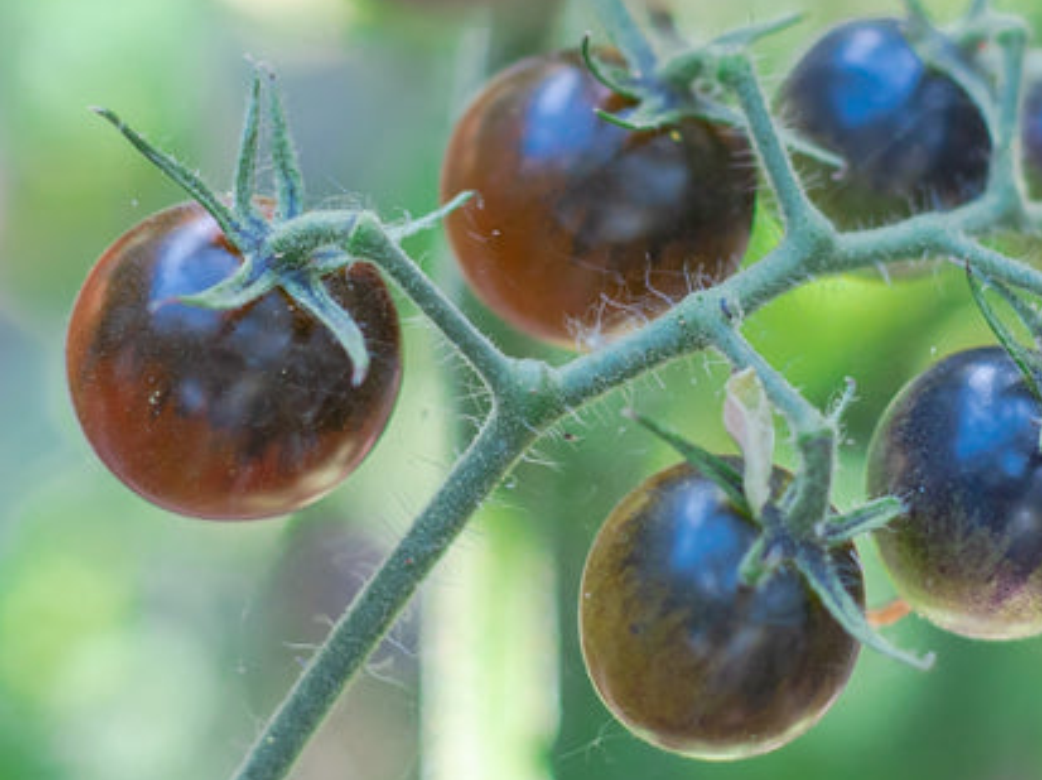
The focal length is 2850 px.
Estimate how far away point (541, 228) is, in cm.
22.2
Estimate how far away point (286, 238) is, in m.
0.194
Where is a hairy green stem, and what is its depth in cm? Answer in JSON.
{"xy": [606, 372], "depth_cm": 20.2}
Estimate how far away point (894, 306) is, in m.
0.337
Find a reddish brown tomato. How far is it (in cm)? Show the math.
Location: (223, 377)
Edges: (74, 314), (374, 440)
Apparent span = √((374 - 74)² + (440 - 314)²) = 325 px
Real span ≈ 2.3 cm
Depth = focal length · real span / apparent span = 2850 · 2.3 / 325 = 20.2 cm
